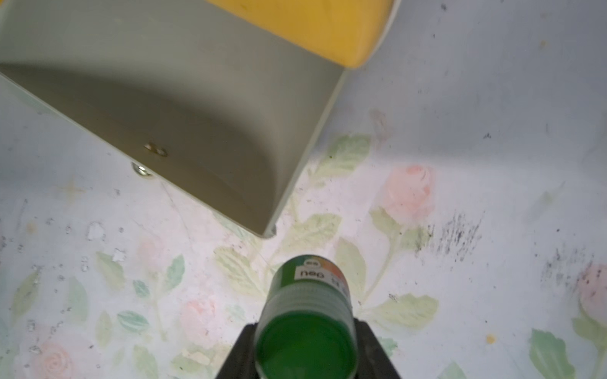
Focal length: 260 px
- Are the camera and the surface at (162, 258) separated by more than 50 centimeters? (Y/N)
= N
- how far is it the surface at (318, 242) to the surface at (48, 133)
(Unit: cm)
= 30.4
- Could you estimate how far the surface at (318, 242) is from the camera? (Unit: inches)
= 9.1
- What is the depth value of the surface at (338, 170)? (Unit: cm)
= 22.9
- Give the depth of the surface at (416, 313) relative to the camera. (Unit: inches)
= 8.8
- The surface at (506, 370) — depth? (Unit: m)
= 0.217
